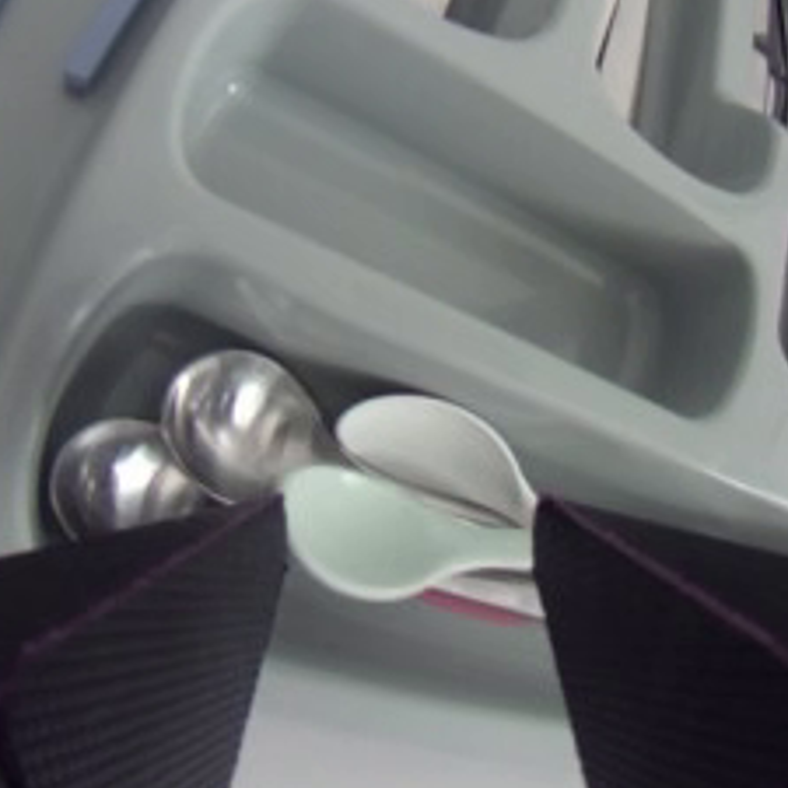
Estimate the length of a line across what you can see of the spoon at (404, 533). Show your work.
Actual size ≈ 2.1 cm
Edges: (381, 600), (417, 497)
Size in pixels = √((417 − 381)² + (600 − 497)²) = 109 px
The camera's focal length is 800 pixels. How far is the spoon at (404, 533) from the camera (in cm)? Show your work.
Distance = focal length × actual size / size in pixels = 800 × 2.1 / 109 = 15.4 cm
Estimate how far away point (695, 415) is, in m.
0.158
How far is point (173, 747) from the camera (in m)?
0.080
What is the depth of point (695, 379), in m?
0.166
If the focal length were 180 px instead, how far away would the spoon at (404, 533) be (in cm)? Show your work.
Distance = focal length × actual size / size in pixels = 180 × 2.1 / 109 = 3.5 cm
